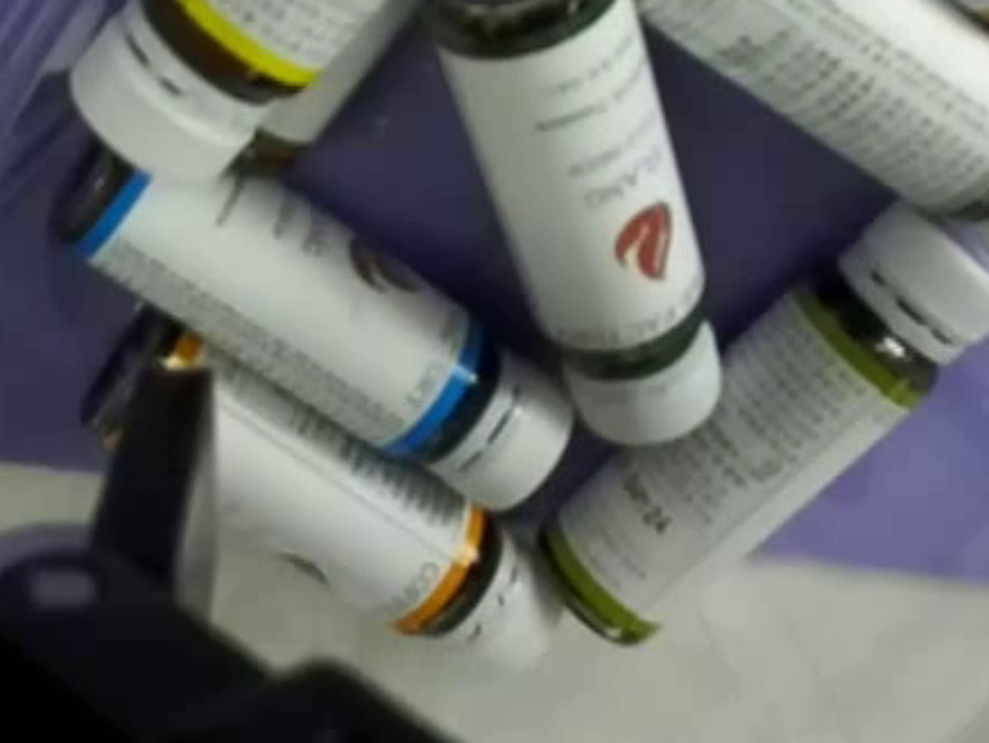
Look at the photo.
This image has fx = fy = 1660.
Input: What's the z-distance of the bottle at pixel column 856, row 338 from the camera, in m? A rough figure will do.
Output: 0.23 m
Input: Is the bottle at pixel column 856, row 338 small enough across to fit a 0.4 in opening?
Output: no
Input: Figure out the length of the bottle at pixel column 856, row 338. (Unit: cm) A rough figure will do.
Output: 8 cm
